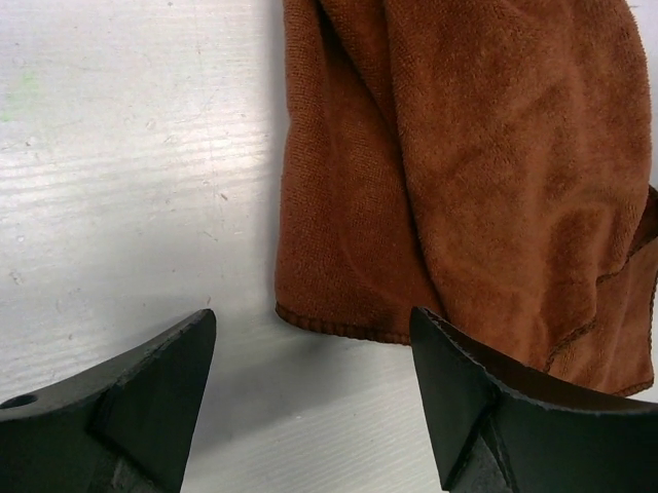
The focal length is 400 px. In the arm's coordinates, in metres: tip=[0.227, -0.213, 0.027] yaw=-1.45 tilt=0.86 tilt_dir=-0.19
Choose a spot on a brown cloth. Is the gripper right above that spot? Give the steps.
Brown cloth: at (467, 166)
Going straight down, the gripper lands at: (312, 315)
Gap right in the image ≈ 0.060 m
Gap up in the image ≈ 0.057 m
Image right, in the arm's axes = (cos(yaw), sin(yaw)) = (cos(-1.45), sin(-1.45)) = (0.121, -0.993)
Image up, in the arm's axes = (-sin(yaw), cos(yaw)) = (0.993, 0.121)
Move = gap right · image right + gap up · image up = 0.060 · (0.121, -0.993) + 0.057 · (0.993, 0.121) = (0.064, -0.053) m
New position = tip + move = (0.227, -0.213) + (0.064, -0.053) = (0.291, -0.266) m
Length of the move = √(0.064² + (-0.053)²) = 0.083 m
Lined up (within 0.02 m)? 0.083 ≥ 0.02, so no
